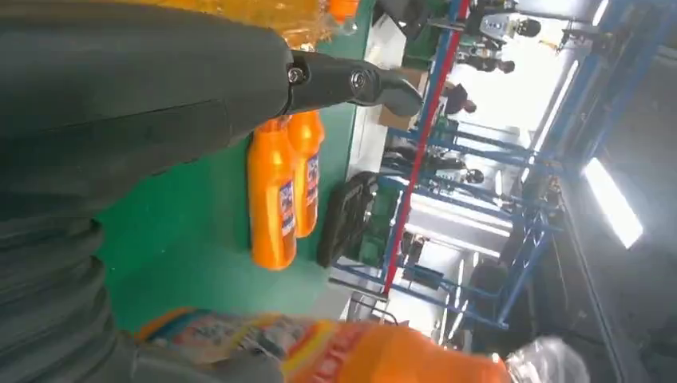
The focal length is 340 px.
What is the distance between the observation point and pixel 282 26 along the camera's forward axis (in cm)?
47.8

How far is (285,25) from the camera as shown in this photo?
48.4 cm
